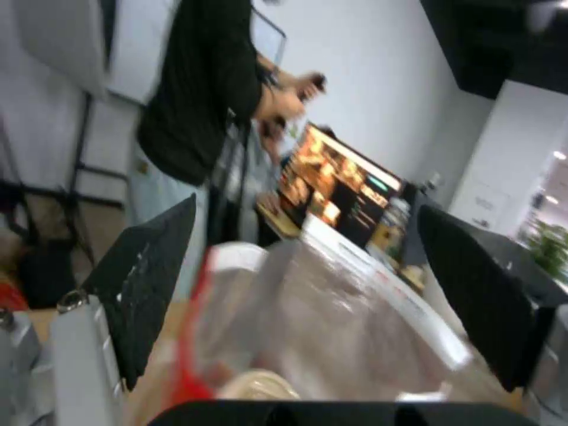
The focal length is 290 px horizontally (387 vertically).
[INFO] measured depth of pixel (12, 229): 1.6 meters.
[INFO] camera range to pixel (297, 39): 3.1 meters.
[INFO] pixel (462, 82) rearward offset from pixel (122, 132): 2.2 meters.
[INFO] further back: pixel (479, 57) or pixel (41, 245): Pixel (479, 57).
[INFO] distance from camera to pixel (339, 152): 1.6 meters.
